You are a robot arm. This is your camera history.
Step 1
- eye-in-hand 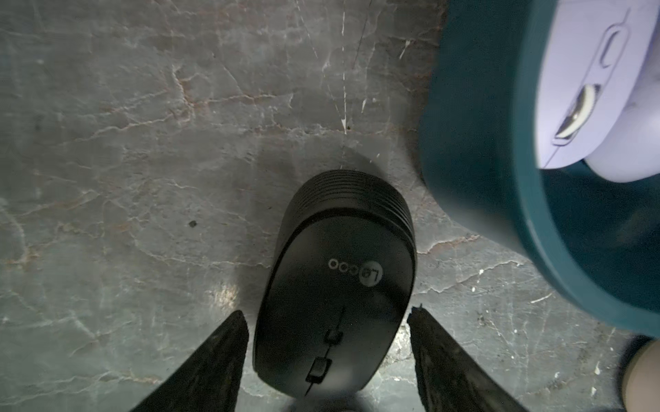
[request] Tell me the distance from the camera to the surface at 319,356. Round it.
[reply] 9 cm
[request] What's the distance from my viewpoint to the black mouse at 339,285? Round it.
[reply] 8 cm
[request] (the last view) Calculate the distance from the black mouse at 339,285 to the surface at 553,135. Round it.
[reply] 10 cm
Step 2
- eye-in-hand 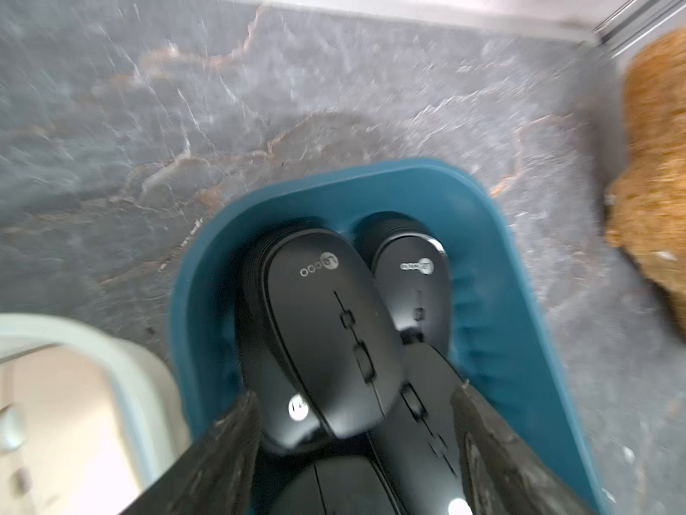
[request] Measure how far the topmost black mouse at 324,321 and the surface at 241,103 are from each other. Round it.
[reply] 15 cm
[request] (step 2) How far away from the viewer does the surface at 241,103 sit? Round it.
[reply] 19 cm
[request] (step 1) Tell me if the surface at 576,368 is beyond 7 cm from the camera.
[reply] Yes
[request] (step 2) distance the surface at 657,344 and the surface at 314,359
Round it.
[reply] 36 cm
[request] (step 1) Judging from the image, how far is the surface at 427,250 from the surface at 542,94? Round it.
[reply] 8 cm
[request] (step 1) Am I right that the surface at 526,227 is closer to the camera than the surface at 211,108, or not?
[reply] Yes
